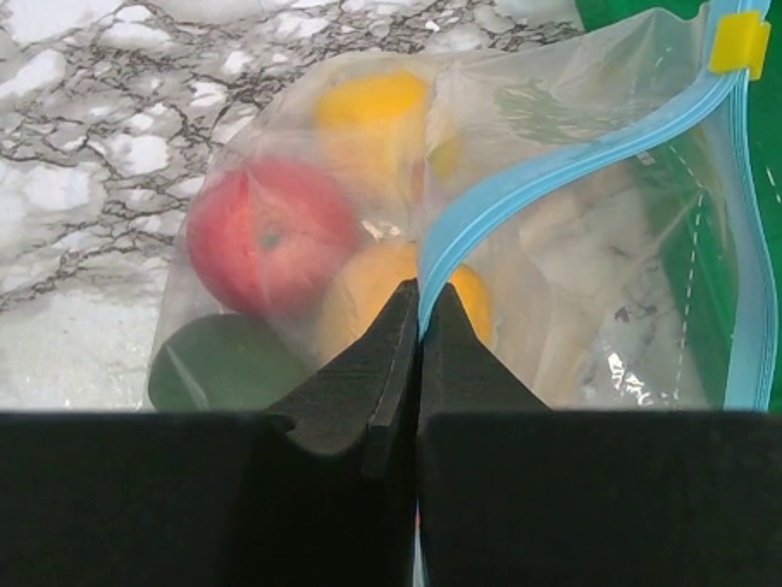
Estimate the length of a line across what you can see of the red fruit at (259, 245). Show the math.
Physical size ≈ 7.2 cm
Opposite edges: (212, 293), (328, 177)
Size in the image = sqrt((328 - 212)^2 + (293 - 177)^2) = 164 px
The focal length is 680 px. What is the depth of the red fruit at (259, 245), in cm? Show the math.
Distance from the camera = focal length * physical size / size in the image = 680 * 7.2 / 164 = 29.9 cm
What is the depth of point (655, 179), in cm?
39.1
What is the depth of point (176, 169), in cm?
35.1
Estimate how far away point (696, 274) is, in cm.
36.2
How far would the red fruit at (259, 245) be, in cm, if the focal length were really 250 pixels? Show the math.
Distance from the camera = focal length * physical size / size in the image = 250 * 7.2 / 164 = 11.0 cm
